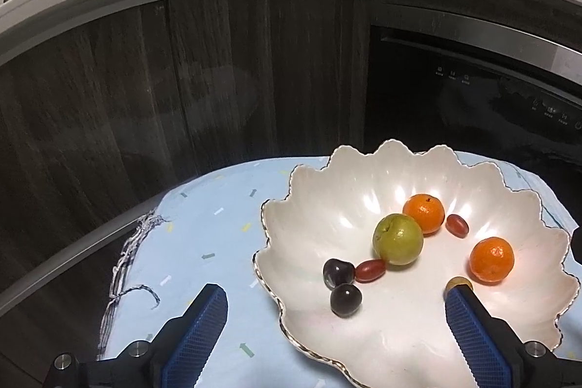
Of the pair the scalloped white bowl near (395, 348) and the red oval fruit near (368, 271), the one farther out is the red oval fruit.
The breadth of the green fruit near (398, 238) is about 4.6 cm.
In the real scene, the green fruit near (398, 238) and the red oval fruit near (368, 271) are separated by 4.0 cm, point to point.
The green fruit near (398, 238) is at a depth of 26.1 cm.
